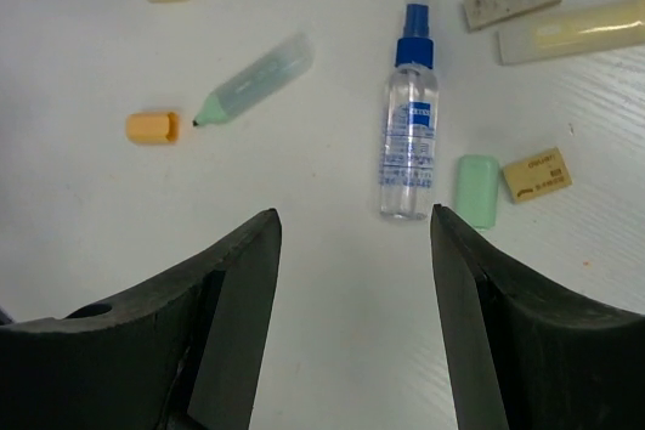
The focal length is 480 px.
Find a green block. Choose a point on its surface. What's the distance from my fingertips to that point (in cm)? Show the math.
Where the fingertips would meet: at (354, 218), depth: about 14.9 cm
Green block: at (479, 170), depth: about 26.9 cm
Forward = object depth - fingertip depth = 26.9 - 14.9 = 12.0 cm
Right of the fingertips: about 6.5 cm
Down from the fingertips: about -1.1 cm
Distance = sqrt(forward^2 + right^2 + down^2) = sqrt(12.0^2 + 6.5^2 + (-1.1)^2) = 13.7 cm
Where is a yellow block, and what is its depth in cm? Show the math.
Location: (535, 176)
Opposite edges: (509, 186), (565, 165)
Apparent size = sqrt((565 - 509)^2 + (186 - 165)^2) = 60 px
Physical size: about 3.1 cm
Depth = focal length * physical size / apparent size = 480 * 3.1 / 60 = 24.8 cm
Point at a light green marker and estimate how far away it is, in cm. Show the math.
Location: (289, 61)
Opposite edges: (242, 70), (261, 99)
Apparent size = sqrt((261 - 242)^2 + (99 - 70)^2) = 35 px
Physical size: about 2.5 cm
Depth = focal length * physical size / apparent size = 480 * 2.5 / 35 = 34.3 cm
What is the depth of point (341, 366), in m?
0.310
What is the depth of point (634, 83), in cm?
25.8
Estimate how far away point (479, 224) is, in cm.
26.9
